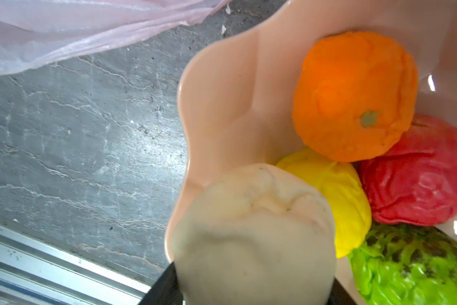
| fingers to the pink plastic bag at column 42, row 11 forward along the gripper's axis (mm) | 61 |
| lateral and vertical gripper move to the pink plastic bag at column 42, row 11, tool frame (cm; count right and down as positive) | -10, -10 |
